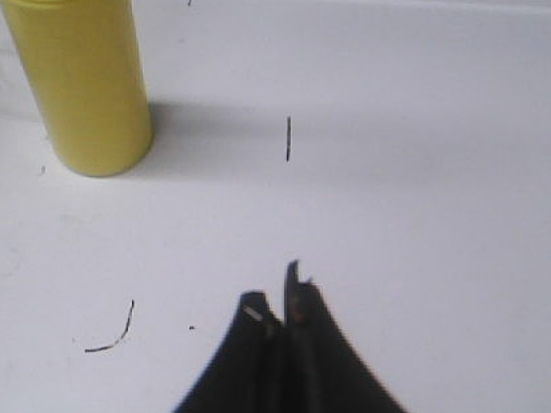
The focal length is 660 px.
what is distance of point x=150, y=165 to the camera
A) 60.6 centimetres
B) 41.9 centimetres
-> B) 41.9 centimetres
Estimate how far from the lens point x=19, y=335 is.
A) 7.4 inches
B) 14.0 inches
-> B) 14.0 inches
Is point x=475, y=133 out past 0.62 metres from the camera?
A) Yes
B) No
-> B) No
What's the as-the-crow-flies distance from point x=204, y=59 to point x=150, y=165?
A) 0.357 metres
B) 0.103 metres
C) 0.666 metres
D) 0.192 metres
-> B) 0.103 metres
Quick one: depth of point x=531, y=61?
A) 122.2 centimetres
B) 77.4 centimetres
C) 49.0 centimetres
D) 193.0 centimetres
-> C) 49.0 centimetres
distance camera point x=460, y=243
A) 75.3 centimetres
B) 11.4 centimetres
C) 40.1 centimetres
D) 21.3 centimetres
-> C) 40.1 centimetres
